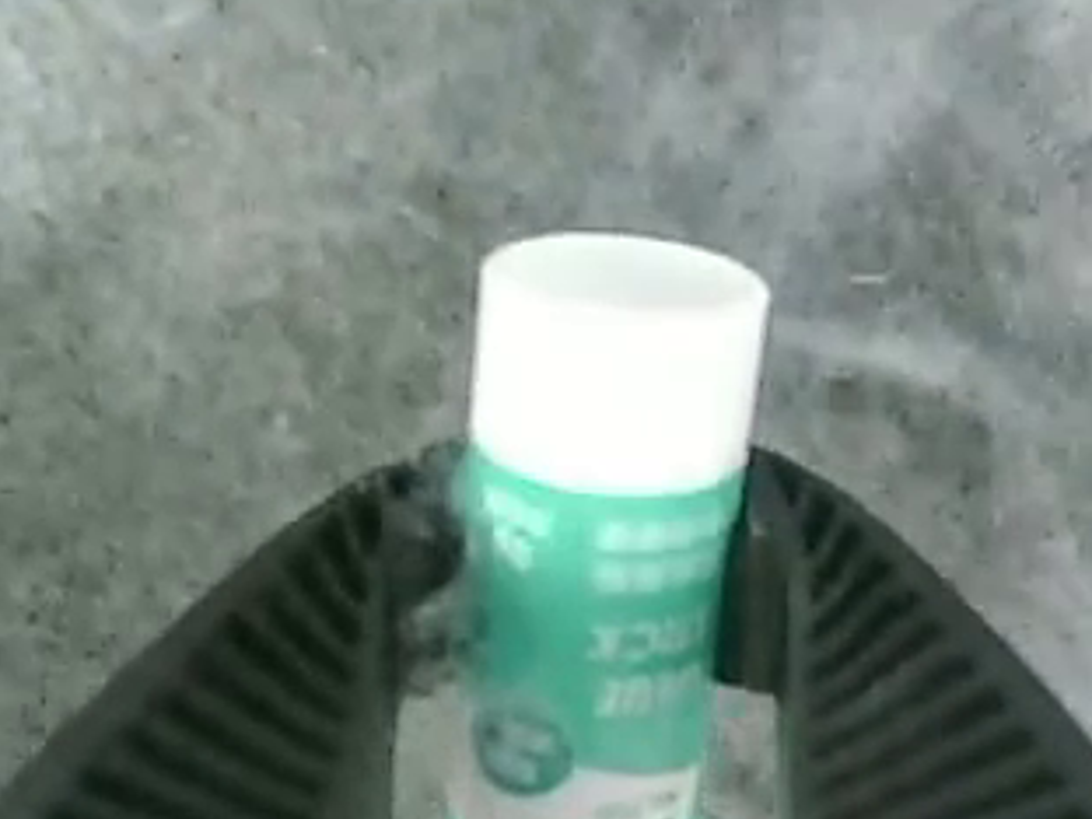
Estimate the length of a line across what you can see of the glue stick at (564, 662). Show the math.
True size ~ 2.0 cm
Endpoints: (461, 650), (715, 681)
Apparent size = sqrt((715 - 461)**2 + (681 - 650)**2) = 256 px
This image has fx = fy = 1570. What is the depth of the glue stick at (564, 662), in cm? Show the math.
Distance = focal length * true size / apparent size = 1570 * 2.0 / 256 = 12.3 cm
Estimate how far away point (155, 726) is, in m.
0.096
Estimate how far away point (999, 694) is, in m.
0.102
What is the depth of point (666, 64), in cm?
17.5
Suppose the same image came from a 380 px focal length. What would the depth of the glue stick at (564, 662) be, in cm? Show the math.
Distance = focal length * true size / apparent size = 380 * 2.0 / 256 = 3.0 cm
